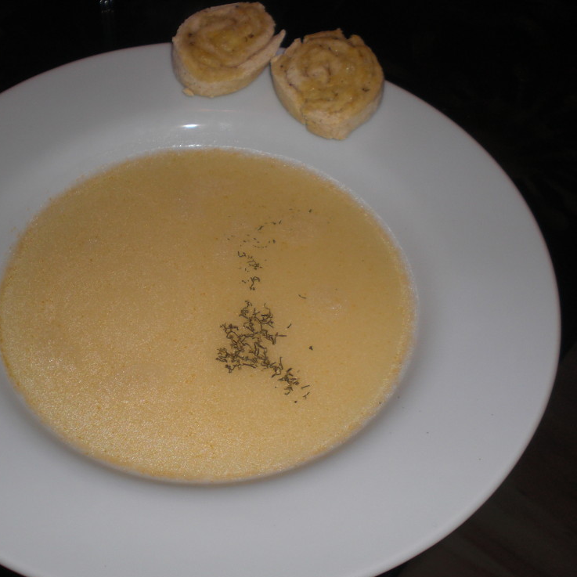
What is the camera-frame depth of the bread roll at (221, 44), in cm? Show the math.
Edge pixels: (172, 40), (283, 39)
Actual span across the line of sight ≈ 5.2 cm
Apparent span = sqrt((283 - 172)^2 + (40 - 39)^2) = 111 px
Focal length ≈ 880 px
Depth = focal length * actual span / apparent span = 880 * 5.2 / 111 = 41.2 cm
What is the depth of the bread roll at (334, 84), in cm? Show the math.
Edge pixels: (295, 39), (364, 123)
Actual span across the line of sight ≈ 4.9 cm
Apparent span = sqrt((364 - 295)^2 + (123 - 39)^2) = 109 px
Depth = focal length * actual span / apparent span = 880 * 4.9 / 109 = 39.6 cm
